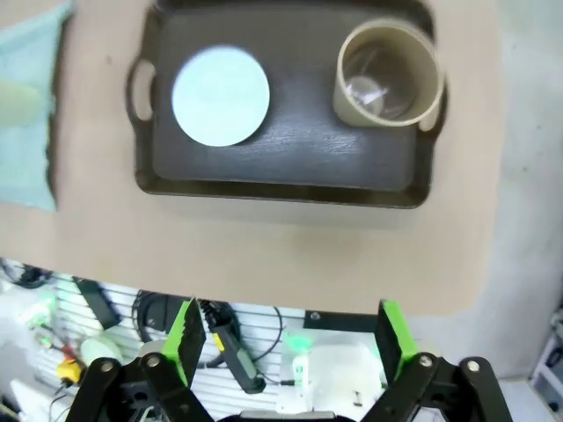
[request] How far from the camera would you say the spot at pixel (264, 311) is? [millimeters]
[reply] Somewhere near 608 millimeters.
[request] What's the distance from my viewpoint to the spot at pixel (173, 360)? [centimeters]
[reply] It's 9.8 centimeters away.
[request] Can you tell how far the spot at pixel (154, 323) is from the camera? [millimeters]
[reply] It's roughly 620 millimeters from the lens.
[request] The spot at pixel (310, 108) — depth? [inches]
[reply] About 15.1 inches from the camera.
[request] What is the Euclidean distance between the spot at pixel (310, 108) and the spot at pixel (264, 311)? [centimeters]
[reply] Estimated: 39.8 centimeters.
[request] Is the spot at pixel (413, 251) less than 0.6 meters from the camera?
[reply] yes
